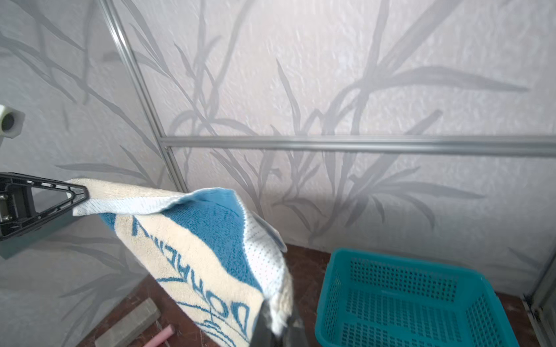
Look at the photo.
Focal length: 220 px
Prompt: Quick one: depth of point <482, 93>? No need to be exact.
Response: The depth is 45 centimetres.

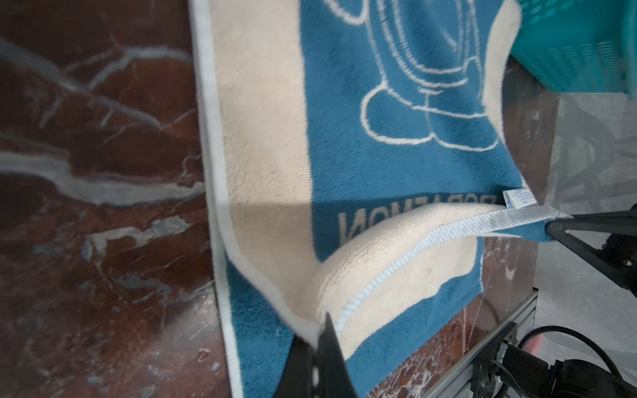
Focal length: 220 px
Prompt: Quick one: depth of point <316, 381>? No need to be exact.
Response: The depth is 7 centimetres.

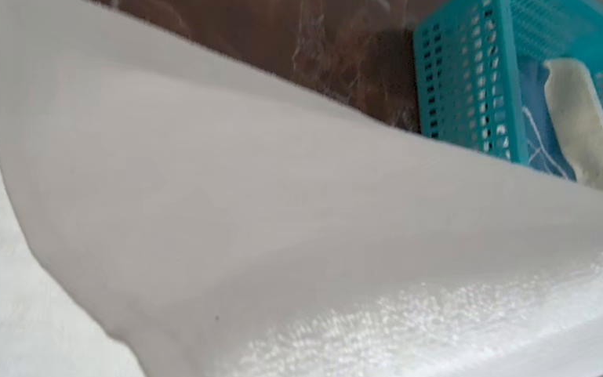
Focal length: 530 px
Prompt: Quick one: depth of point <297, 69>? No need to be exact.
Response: The depth is 43 centimetres.

